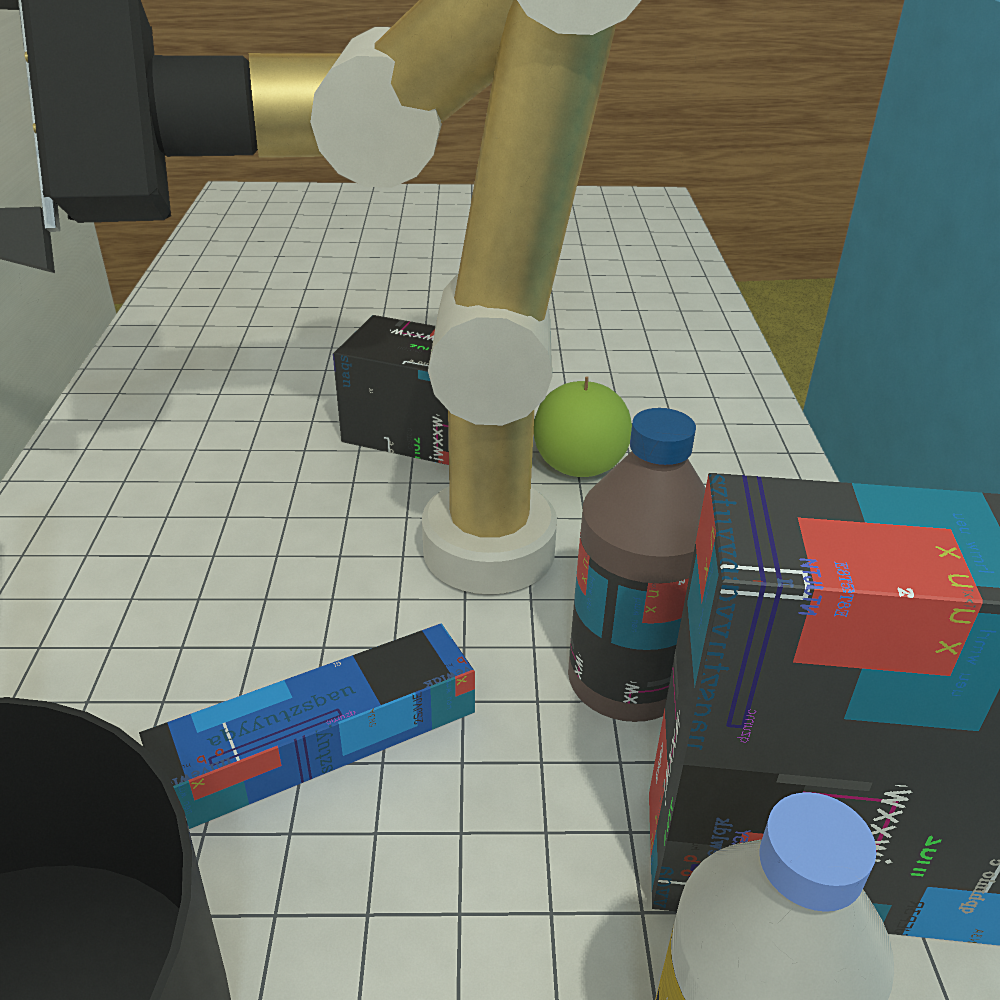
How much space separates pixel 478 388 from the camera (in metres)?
0.518

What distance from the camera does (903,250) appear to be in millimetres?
1120

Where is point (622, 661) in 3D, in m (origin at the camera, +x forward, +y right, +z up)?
(0.497, 0.065, -0.085)

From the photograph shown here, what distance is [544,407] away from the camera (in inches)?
26.94

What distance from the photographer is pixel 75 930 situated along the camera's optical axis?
41.9cm

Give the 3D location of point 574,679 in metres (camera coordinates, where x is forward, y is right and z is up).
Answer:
(0.536, 0.042, -0.102)

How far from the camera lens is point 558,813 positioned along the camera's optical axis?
476 millimetres

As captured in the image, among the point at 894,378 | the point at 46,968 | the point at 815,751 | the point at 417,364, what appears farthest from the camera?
the point at 894,378

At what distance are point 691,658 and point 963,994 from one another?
20.0 cm

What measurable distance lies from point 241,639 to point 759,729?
33.2cm

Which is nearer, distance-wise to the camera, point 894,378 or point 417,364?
point 417,364

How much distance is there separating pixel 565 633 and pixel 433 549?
99 millimetres

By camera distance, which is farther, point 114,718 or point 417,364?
point 417,364

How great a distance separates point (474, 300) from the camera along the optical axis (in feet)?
1.652

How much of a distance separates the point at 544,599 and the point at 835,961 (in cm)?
34.4

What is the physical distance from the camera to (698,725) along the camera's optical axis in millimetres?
357

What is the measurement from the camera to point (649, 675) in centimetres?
50.2
